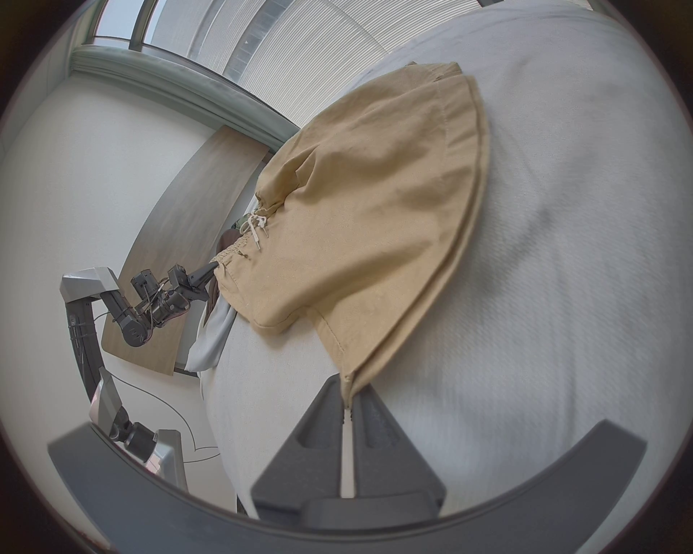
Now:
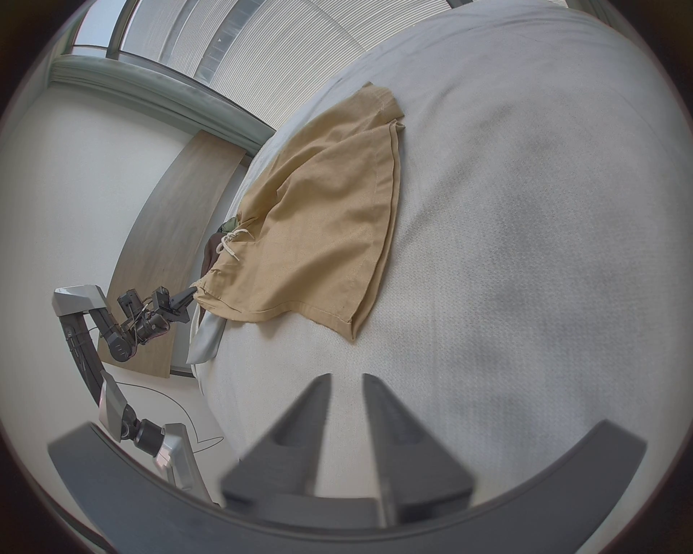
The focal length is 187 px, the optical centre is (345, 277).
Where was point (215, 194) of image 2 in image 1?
[235, 189]
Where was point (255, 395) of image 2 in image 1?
[251, 435]
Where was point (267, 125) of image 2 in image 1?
[293, 124]
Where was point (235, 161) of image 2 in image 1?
[257, 158]
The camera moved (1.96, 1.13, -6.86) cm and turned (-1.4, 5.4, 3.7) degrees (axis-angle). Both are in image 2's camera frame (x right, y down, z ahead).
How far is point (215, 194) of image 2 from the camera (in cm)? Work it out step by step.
In image 1: (235, 189)
Lens distortion: too large to triangulate
Depth by eye: about 94.7 cm
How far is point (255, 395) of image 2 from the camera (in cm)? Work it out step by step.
In image 1: (251, 435)
Lens distortion: too large to triangulate
Depth by eye: about 21.3 cm
